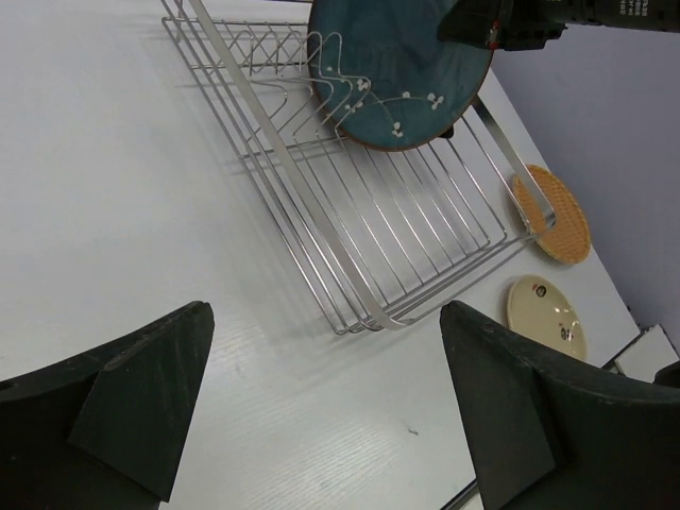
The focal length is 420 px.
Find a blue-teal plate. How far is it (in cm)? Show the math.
Pixel: (393, 85)
Edge pixels: (310, 75), (485, 75)
Size in pixels = 485 - 310 = 175 px
Actual size ~ 19.2 cm
Distance = focal length * actual size / size in pixels = 420 * 19.2 / 175 = 46.1 cm
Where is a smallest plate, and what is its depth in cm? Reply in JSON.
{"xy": [542, 313], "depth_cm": 57.4}
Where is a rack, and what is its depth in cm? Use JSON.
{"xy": [388, 233], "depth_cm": 48.5}
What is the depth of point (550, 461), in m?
0.07
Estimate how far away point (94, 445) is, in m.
0.08
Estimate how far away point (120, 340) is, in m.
0.10
